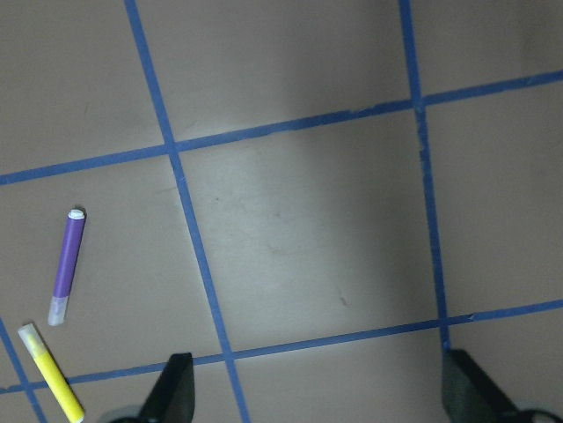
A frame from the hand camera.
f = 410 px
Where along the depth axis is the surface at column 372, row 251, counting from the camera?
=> The depth of the surface at column 372, row 251 is 42.6 centimeters.
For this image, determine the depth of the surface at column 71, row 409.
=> In camera coordinates, the surface at column 71, row 409 has a depth of 47.4 centimeters.
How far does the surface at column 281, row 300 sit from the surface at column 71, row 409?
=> Measured point to point, the surface at column 71, row 409 and the surface at column 281, row 300 are 28.1 centimeters apart.
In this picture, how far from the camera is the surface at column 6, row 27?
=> The surface at column 6, row 27 appears at a camera distance of 36.9 centimeters.
